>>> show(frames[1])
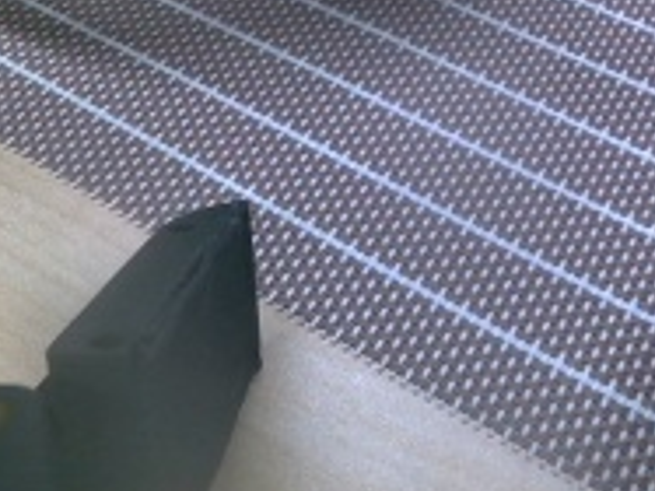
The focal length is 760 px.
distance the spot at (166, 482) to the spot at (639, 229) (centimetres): 8.0
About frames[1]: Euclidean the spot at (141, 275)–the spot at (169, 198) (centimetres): 5.4
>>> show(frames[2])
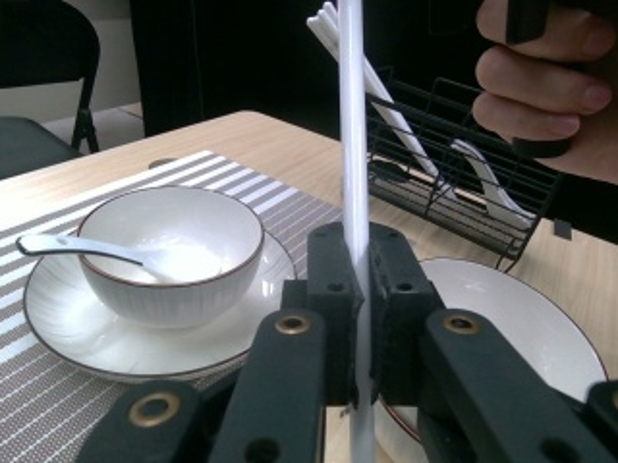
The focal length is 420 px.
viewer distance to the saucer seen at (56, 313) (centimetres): 27.8
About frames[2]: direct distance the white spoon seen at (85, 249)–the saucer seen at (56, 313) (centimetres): 7.1
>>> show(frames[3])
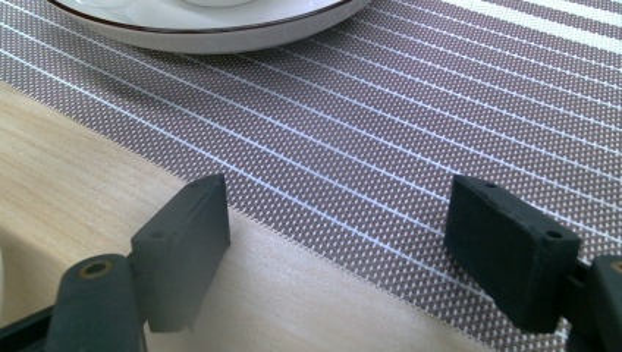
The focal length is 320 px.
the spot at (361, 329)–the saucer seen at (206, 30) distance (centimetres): 10.7
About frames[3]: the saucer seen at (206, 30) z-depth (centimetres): 10.7
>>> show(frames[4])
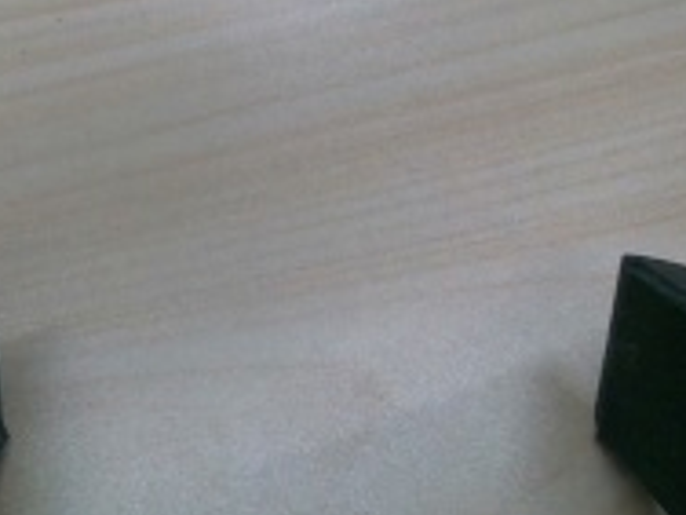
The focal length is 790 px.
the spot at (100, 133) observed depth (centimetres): 12.2
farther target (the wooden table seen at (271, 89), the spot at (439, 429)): wooden table seen at (271, 89)
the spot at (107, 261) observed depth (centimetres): 11.1
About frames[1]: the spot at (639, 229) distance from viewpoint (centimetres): 11.1
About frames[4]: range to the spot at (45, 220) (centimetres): 11.3
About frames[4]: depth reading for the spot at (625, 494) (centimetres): 10.6
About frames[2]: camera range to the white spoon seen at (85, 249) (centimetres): 23.9
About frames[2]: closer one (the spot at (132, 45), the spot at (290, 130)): spot at (290, 130)
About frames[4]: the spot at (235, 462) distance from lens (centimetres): 10.0
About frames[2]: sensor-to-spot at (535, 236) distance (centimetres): 49.6
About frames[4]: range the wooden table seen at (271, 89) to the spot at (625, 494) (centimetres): 7.8
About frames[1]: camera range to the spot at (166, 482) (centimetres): 6.3
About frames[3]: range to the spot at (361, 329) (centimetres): 9.2
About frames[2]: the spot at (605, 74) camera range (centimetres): 17.8
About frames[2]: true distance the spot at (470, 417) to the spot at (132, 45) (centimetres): 213.3
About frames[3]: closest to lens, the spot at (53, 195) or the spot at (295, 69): spot at (53, 195)
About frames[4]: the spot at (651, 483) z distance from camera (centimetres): 9.8
